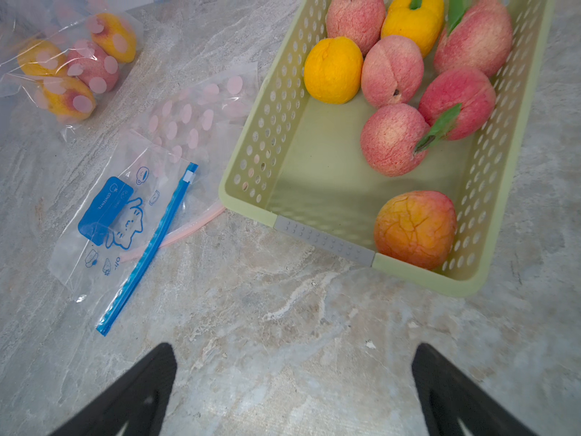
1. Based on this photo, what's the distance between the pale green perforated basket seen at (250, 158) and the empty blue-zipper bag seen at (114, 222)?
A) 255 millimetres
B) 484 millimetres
A
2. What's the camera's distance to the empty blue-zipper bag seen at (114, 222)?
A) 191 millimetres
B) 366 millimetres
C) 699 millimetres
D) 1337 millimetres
B
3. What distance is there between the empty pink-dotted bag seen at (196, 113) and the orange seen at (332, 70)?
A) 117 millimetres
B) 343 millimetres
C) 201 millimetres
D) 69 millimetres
C
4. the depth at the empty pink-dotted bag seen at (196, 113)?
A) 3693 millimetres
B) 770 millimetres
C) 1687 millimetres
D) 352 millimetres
D
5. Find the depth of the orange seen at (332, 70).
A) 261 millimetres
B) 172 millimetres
A
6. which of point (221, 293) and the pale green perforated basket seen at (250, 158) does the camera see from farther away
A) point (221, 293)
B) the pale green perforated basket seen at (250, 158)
A
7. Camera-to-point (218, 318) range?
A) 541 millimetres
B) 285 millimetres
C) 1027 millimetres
B
